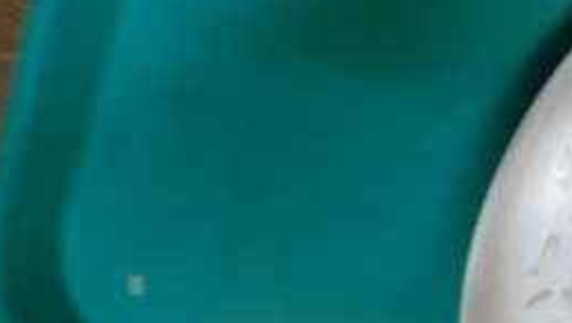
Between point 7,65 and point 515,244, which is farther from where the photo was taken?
point 7,65

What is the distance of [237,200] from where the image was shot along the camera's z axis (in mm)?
173

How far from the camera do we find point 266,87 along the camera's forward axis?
167 mm

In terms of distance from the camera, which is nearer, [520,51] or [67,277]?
[520,51]

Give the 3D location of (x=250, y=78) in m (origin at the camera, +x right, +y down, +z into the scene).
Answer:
(-0.008, -0.019, 0.167)

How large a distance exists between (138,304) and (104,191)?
3.0 cm

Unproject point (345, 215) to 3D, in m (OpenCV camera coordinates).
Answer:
(0.014, 0.013, 0.169)

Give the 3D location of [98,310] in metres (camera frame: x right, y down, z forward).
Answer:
(-0.048, 0.038, 0.183)

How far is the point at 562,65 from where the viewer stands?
14.9cm

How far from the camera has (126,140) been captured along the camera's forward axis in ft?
0.573

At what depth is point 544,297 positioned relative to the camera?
156 millimetres

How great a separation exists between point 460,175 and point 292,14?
0.173 feet

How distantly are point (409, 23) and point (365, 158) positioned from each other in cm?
3.2

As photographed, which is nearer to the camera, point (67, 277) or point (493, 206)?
point (493, 206)

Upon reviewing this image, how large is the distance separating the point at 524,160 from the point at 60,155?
107 mm

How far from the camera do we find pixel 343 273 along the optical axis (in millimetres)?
171

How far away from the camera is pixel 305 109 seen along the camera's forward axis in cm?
16.6

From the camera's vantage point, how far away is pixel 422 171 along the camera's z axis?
0.164 m

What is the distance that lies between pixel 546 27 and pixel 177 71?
0.083 meters

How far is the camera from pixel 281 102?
0.167m

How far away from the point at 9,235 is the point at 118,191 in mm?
27
